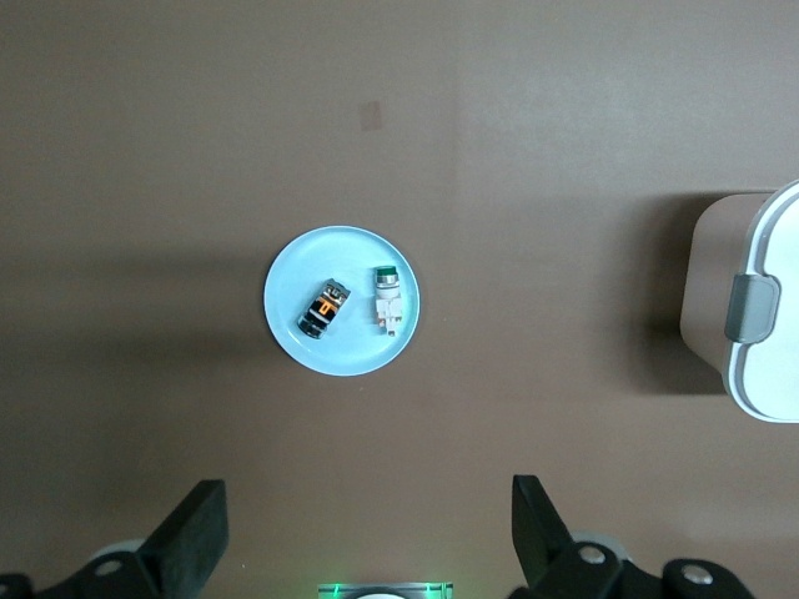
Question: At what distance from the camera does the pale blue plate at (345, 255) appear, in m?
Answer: About 0.577 m.

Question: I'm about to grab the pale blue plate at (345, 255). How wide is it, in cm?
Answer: About 18.7 cm.

